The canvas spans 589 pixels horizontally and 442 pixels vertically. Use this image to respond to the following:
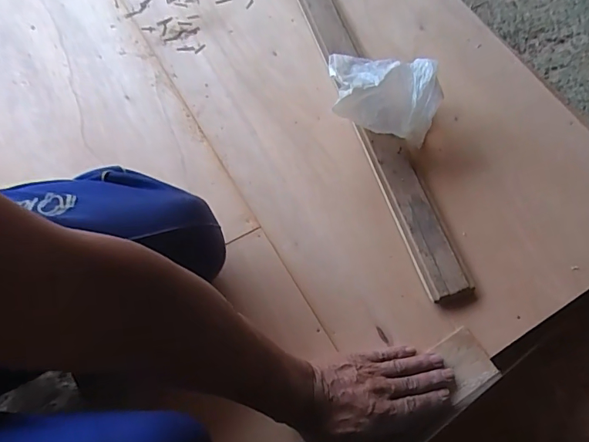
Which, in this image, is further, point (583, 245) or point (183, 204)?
point (583, 245)

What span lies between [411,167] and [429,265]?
0.145 m

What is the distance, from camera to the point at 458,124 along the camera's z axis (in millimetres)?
624

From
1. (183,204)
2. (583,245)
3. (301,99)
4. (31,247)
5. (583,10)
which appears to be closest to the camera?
(31,247)

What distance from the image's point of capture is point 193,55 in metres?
0.712

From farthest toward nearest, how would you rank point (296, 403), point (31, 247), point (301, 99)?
point (301, 99) → point (296, 403) → point (31, 247)

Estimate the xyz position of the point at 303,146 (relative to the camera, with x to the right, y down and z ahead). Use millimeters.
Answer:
(15, -97, 616)

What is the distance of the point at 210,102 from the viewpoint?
0.675 metres

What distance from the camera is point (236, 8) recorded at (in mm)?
744

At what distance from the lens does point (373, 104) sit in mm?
571

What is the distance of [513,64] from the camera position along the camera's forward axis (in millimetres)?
679

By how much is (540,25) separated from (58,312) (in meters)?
0.970

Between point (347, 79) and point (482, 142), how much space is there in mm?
213

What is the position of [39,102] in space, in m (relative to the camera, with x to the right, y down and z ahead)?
(-0.343, -0.158, 0.682)

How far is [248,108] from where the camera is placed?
0.667 metres

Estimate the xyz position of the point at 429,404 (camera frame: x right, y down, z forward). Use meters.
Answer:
(0.142, 0.194, 0.447)

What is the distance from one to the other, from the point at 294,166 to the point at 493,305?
30.8cm

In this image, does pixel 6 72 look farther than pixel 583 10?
No

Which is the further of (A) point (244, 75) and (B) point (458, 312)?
(A) point (244, 75)

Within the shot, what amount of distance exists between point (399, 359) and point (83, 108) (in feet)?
1.773

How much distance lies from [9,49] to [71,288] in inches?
24.28

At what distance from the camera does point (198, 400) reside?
1.596ft

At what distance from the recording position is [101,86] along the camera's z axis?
0.690 meters
